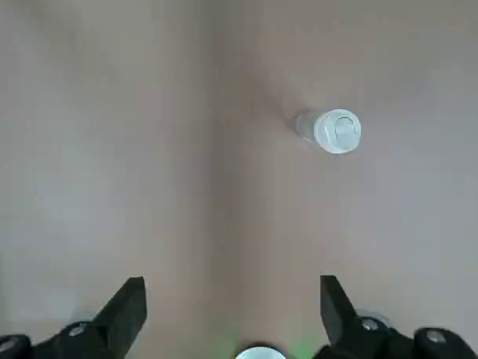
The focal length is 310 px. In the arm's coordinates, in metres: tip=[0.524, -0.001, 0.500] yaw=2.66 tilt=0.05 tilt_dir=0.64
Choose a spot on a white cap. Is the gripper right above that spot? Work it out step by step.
White cap: at (337, 129)
Going straight down, the gripper lands at: (254, 159)
Gap right in the image: about 0.110 m
Gap up in the image: about 0.068 m
Image right, in the arm's axes = (cos(yaw), sin(yaw)) = (cos(2.66), sin(2.66)) = (-0.886, 0.463)
Image up, in the arm's axes = (-sin(yaw), cos(yaw)) = (-0.463, -0.886)
Move = gap right * image right + gap up * image up = 0.110 * (-0.886, 0.463) + 0.068 * (-0.463, -0.886) = (-0.129, -0.009) m
New position = tip + move = (0.524, -0.001) + (-0.129, -0.009) = (0.395, -0.010) m
Distance to move = sqrt((-0.129)^2 + (-0.009)^2) = 0.129 m
Lined up (within 0.02 m)? 0.129 >= 0.02, so no
